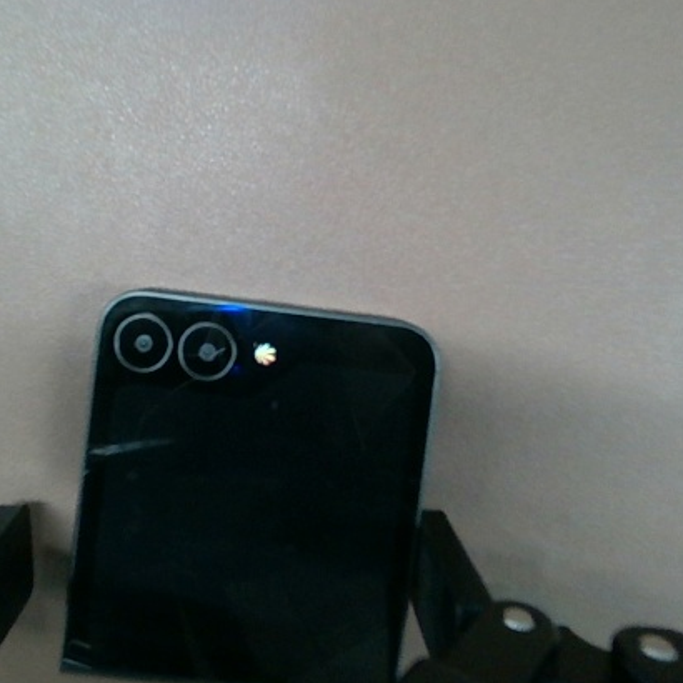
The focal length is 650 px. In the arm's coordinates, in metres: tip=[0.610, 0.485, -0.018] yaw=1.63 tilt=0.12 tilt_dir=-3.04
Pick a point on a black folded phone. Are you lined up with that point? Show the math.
Black folded phone: pixel (252, 490)
Spot straight below the gripper: (226, 525)
Error right in the picture ≈ 0.008 m
Error up in the picture ≈ 0.017 m
Picture right, in the arm's axes = (cos(yaw), sin(yaw)) = (cos(1.63), sin(1.63)) = (-0.059, 0.998)
Picture up, in the arm's axes = (-sin(yaw), cos(yaw)) = (-0.998, -0.059)
Move = error right × picture right + error up × picture up = 0.008 × (-0.059, 0.998) + 0.017 × (-0.998, -0.059) = (-0.017, 0.007) m
Goal = tip + move = (0.610, 0.485) + (-0.017, 0.007) = (0.593, 0.492) m
Distance to move = √((-0.017)² + 0.007²) = 0.018 m
Lined up (within 0.02 m)? 0.018 < 0.02, so yes
